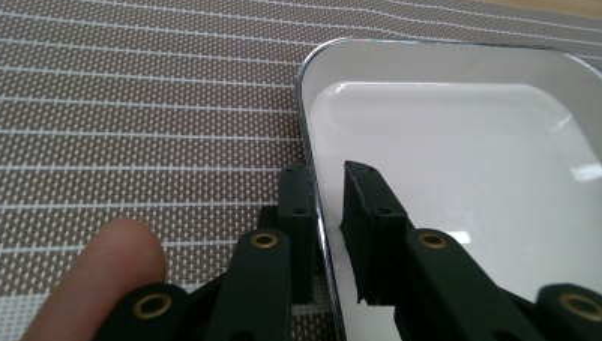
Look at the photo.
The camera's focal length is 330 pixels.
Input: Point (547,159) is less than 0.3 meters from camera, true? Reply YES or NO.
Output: YES
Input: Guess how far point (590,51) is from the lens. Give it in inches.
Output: Around 8 inches
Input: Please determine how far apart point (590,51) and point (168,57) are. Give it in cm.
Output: Around 24 centimeters
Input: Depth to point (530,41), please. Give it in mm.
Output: Around 191 millimeters
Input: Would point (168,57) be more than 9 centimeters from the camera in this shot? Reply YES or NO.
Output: YES
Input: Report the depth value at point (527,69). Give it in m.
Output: Around 0.17 meters
